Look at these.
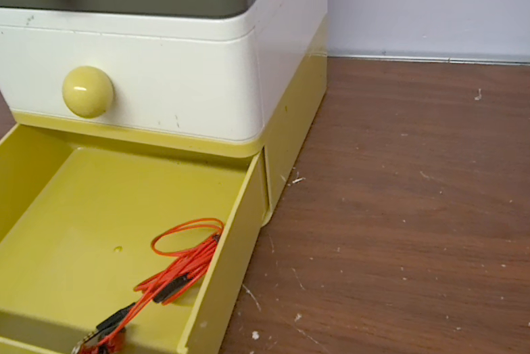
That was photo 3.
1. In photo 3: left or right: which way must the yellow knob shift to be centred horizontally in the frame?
right
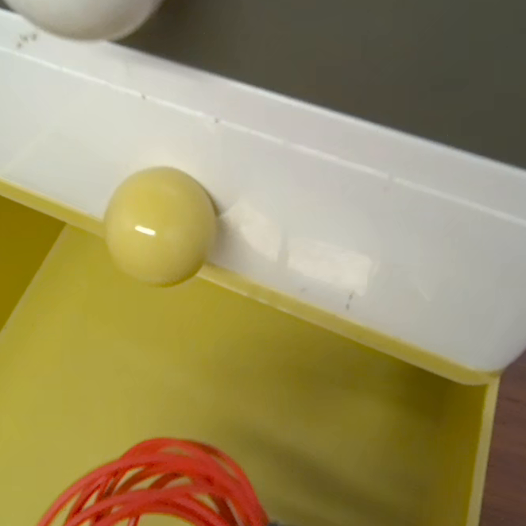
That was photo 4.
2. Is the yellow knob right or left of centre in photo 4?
left
